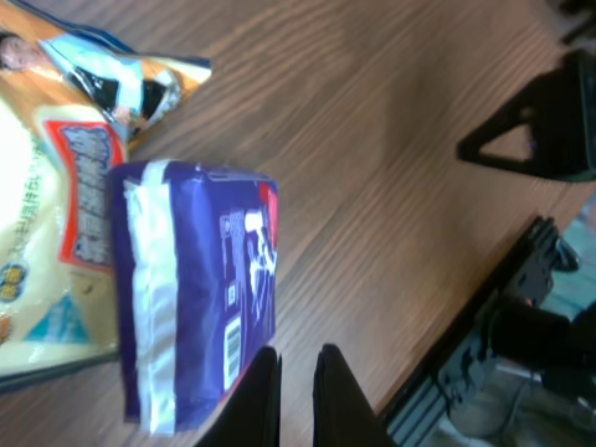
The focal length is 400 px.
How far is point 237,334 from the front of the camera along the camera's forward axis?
0.671 ft

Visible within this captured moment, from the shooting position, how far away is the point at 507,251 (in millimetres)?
487

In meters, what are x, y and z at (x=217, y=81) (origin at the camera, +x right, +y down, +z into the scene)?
(-0.059, -0.104, 0.293)

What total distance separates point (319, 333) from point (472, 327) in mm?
181

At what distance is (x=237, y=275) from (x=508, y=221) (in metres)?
0.395

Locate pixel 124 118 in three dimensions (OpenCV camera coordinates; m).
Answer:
(-0.087, -0.053, 0.200)

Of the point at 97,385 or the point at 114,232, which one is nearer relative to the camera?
the point at 114,232

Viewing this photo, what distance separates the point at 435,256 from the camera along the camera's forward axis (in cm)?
42.7

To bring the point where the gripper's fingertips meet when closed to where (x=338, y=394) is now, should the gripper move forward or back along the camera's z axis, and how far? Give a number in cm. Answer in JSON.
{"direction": "back", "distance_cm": 2.5}

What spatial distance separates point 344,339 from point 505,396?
0.201 m

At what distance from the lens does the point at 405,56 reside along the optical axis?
376 mm

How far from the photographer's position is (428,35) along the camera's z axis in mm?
387

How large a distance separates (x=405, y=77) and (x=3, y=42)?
313mm

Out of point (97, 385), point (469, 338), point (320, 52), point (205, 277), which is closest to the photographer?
point (205, 277)

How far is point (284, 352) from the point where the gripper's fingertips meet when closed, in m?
0.266

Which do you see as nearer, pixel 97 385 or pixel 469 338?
pixel 97 385

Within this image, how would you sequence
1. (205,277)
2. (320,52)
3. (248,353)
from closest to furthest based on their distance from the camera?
(205,277), (248,353), (320,52)

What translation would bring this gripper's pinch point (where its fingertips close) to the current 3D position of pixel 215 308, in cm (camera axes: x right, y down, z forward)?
(-3.6, 0.5, 9.1)

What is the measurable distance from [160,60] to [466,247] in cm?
37.0

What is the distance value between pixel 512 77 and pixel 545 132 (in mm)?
257

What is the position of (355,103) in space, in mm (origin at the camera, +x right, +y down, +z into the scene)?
(50, -105, 355)

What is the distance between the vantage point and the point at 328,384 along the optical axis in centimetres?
7.4

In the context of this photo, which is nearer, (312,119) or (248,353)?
(248,353)

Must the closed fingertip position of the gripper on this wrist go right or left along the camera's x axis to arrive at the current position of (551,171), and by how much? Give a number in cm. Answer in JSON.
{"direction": "right", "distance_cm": 15.4}

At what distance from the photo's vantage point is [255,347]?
8.95 inches

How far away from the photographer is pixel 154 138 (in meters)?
0.277

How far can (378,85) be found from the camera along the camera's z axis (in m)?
0.364
